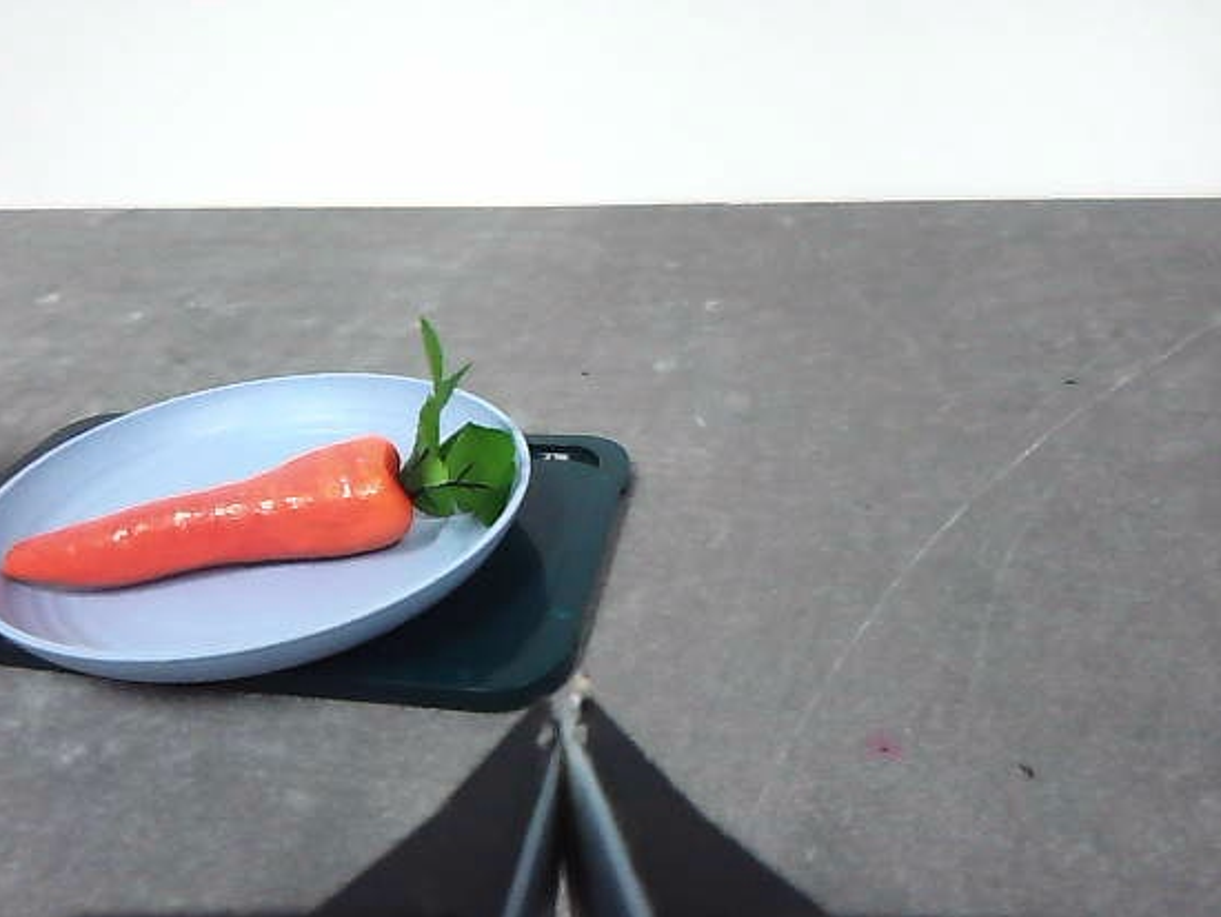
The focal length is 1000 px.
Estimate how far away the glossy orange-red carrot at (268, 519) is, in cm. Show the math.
True size ~ 12.7 cm
Endpoints: (38, 583), (400, 484)
Size in pixels = sqrt((400 - 38)**2 + (583 - 484)**2) = 375 px
Distance from the camera = focal length * true size / size in pixels = 1000 * 12.7 / 375 = 33.9 cm
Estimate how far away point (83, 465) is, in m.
0.399
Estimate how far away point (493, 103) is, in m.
0.715
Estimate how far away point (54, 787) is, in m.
0.292
